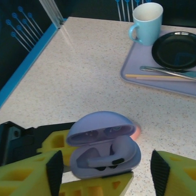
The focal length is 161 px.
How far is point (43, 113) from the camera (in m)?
0.507
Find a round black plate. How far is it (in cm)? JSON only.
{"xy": [179, 50], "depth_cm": 47.5}
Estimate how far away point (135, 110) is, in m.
0.434
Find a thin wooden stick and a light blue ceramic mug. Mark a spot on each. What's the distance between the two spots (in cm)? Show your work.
Thin wooden stick: pixel (152, 76), depth ≈ 45.6 cm
Light blue ceramic mug: pixel (146, 22), depth ≈ 43.7 cm
Difference across the image ≈ 14.7 cm
Depth difference = 45.6 − 43.7 = 1.9 cm
Distance = √(difference across the image² + depth difference²) = √(14.7² + 1.9²) = 14.8 cm
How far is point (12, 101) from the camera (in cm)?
56.6
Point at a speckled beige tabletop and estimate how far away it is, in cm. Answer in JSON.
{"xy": [95, 69], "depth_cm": 53.9}
